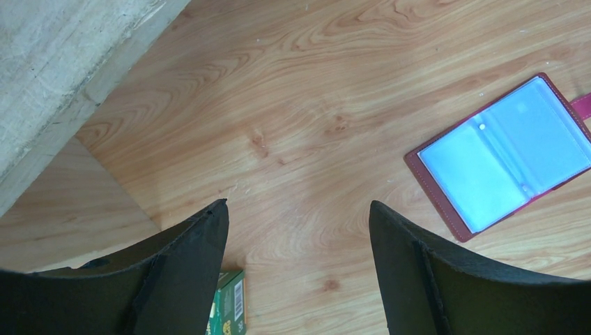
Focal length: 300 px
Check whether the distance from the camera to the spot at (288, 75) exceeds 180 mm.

Yes

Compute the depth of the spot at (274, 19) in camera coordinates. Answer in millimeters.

335 mm.

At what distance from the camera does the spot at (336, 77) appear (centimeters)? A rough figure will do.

The depth is 32 cm.

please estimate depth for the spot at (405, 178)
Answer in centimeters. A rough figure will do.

I'd say 31 cm.

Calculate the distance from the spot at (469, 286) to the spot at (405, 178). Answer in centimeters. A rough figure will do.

I get 26 cm.

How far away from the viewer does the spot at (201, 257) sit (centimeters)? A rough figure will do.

Close to 11 cm.

